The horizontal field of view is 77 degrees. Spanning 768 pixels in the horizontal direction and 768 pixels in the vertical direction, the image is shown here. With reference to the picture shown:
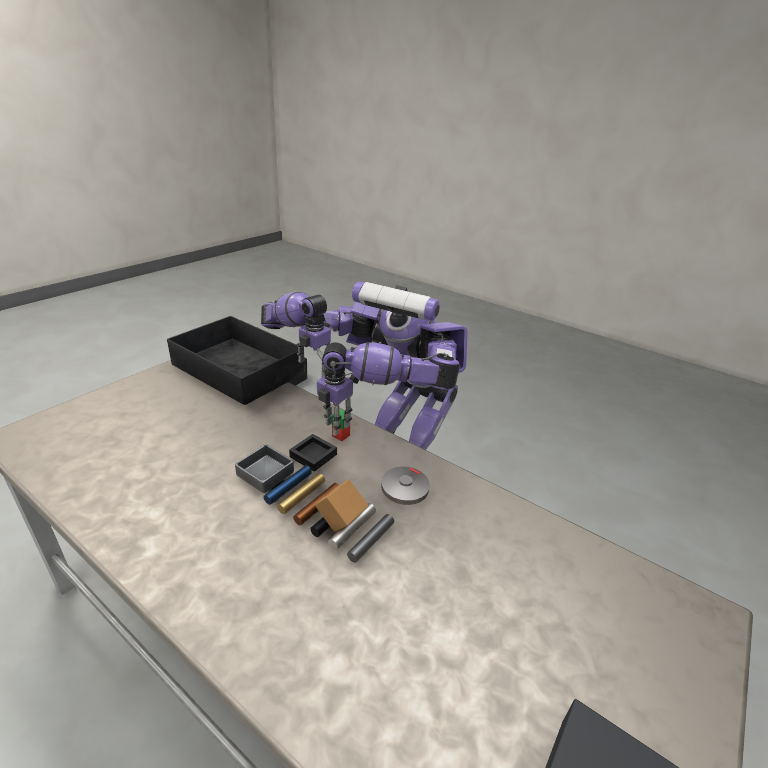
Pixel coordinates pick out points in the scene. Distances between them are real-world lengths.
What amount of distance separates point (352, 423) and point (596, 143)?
366.3 cm

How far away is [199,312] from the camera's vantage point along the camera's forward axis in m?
4.61

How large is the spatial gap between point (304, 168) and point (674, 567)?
224.64 inches

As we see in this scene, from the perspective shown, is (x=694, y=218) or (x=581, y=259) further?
(x=581, y=259)

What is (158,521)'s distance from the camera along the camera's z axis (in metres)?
1.43

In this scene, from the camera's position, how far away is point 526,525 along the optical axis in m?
1.50

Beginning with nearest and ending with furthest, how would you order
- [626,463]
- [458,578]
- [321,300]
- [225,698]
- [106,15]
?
[225,698], [458,578], [321,300], [626,463], [106,15]

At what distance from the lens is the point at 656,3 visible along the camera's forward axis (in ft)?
11.60

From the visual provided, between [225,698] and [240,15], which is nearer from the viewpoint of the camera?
[225,698]

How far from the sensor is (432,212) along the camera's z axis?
5.27 m

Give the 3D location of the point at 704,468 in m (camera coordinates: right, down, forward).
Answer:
(2.045, 0.539, 3.087)

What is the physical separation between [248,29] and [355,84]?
139.5 cm

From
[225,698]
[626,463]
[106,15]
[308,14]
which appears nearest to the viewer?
[225,698]

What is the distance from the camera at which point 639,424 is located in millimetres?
3463

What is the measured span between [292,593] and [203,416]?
87.9 cm

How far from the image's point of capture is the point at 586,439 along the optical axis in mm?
3272

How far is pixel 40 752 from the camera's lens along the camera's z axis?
1.61 m

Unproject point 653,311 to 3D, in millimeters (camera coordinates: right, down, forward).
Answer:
(2430, -654, 4361)

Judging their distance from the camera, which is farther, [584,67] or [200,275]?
[200,275]

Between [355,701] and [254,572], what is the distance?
1.392 feet

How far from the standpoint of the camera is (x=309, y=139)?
5.86 m

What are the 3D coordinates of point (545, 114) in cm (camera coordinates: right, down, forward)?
(141.8, -236.6, 424.7)

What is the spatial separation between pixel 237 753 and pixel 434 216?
4.92 metres
